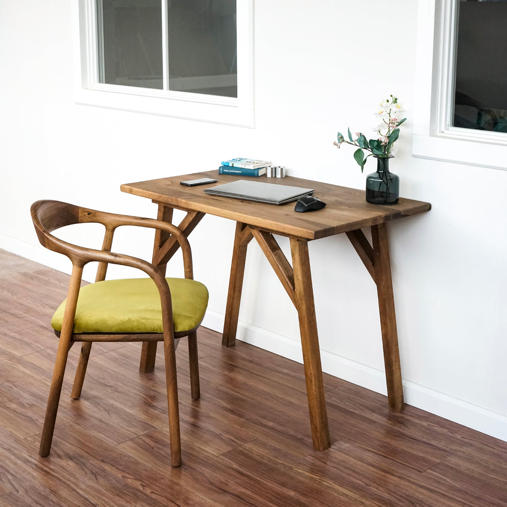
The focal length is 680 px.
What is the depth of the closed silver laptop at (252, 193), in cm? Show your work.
Edge pixels: (204, 190), (313, 192)
Physical size across the view ≈ 39.0 cm
Size in the image = √((313 - 204)² + (192 - 190)²) = 109 px
Depth = focal length · physical size / size in the image = 680 · 39.0 / 109 = 243.3 cm
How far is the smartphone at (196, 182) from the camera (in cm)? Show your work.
Edge pixels: (181, 185), (216, 179)
Physical size across the view ≈ 13.8 cm
Size in the image = √((216 - 181)² + (185 - 179)²) = 36 px
Depth = focal length · physical size / size in the image = 680 · 13.8 / 36 = 260.7 cm
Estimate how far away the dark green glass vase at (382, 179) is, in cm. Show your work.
Edge pixels: (382, 157), (382, 205)
Physical size across the view ≈ 16.2 cm
Size in the image = 205 - 157 = 48 px
Depth = focal length · physical size / size in the image = 680 · 16.2 / 48 = 229.5 cm
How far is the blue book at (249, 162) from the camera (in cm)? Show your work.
Edge pixels: (224, 160), (268, 166)
Physical size across the view ≈ 17.9 cm
Size in the image = √((268 - 224)² + (166 - 160)²) = 44 px
Depth = focal length · physical size / size in the image = 680 · 17.9 / 44 = 276.6 cm
